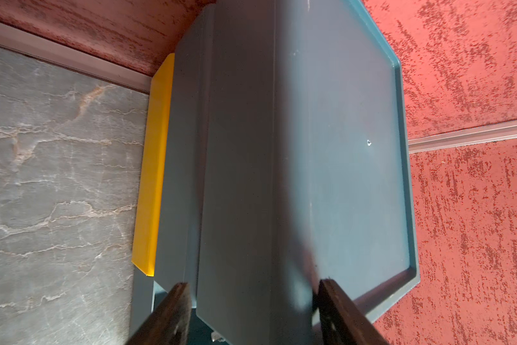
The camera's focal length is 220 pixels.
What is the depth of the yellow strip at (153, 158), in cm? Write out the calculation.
Actual size ~ 19.8 cm
Edges: (142, 271), (163, 62)
Apparent size = sqrt((163 - 142)**2 + (271 - 62)**2) = 210 px
Distance from the camera = focal length * actual size / apparent size = 220 * 19.8 / 210 = 20.7 cm
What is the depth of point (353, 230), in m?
0.124
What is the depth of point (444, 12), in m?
0.198
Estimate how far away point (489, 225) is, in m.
0.509
